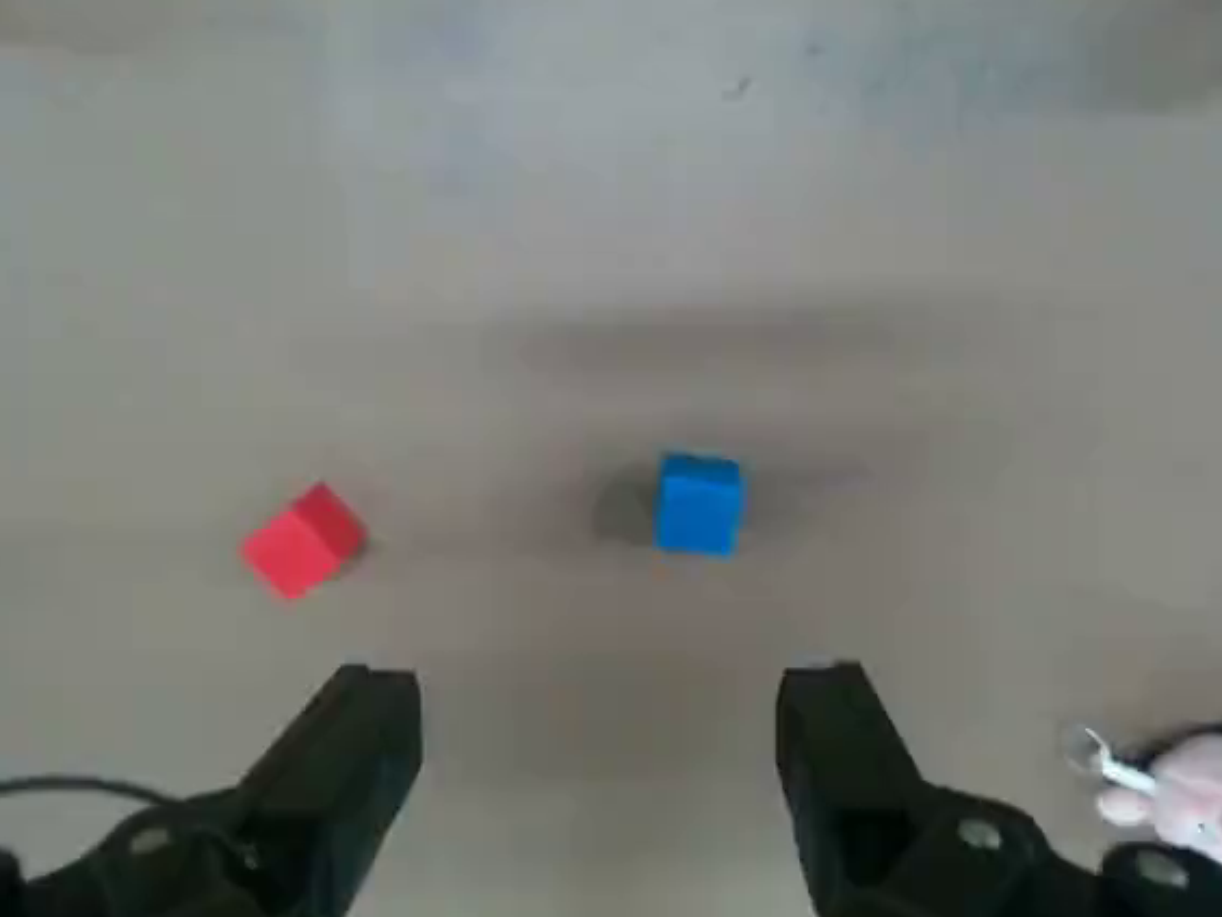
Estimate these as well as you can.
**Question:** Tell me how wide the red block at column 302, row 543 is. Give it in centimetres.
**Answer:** approximately 5.1 centimetres

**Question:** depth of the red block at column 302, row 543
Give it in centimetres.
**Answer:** approximately 37.5 centimetres

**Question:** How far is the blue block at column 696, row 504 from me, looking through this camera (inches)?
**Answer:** approximately 14.7 inches

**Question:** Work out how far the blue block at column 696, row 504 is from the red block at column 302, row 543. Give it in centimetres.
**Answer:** approximately 17.8 centimetres

